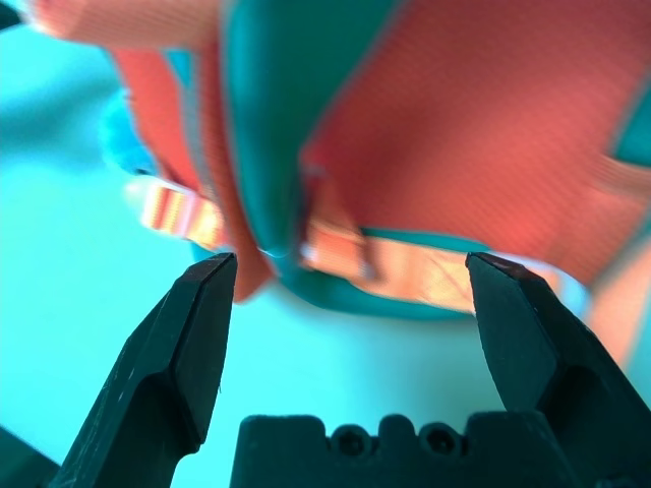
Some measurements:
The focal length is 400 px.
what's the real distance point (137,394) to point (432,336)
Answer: That's roughly 0.200 m.
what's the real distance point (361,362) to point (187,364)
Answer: That's roughly 0.176 m.
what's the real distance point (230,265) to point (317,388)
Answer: That's roughly 0.149 m.
